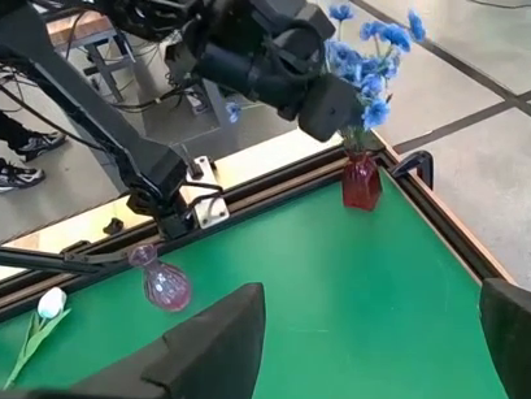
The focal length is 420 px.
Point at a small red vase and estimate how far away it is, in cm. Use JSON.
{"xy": [361, 174], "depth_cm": 62.2}
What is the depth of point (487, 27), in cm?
269.5
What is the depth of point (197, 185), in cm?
70.7
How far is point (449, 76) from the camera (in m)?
2.41
